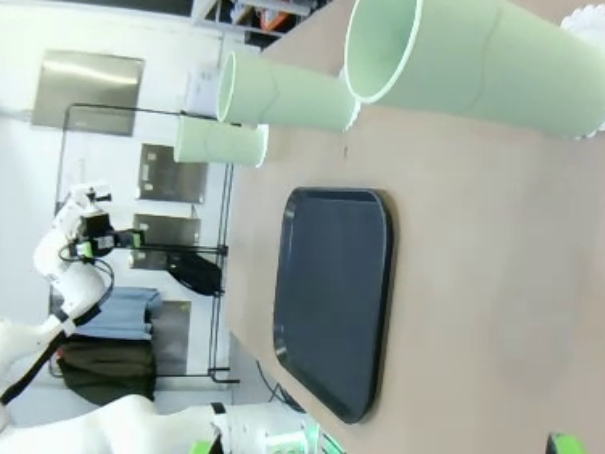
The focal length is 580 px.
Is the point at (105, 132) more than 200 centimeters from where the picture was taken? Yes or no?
Yes.
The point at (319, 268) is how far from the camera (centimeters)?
76.6 centimeters.
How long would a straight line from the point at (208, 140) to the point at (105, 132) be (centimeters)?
341.0 centimeters.
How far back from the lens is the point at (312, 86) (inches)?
28.2 inches.
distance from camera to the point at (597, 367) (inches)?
12.9 inches.
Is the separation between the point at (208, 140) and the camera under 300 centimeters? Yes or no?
Yes.
